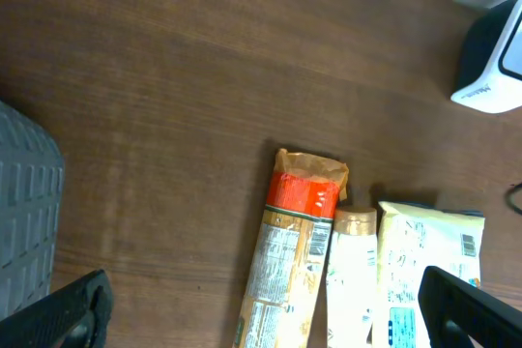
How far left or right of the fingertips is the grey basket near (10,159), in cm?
15 cm left.
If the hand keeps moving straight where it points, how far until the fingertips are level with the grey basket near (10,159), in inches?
The grey basket near (10,159) is 4 in ahead.
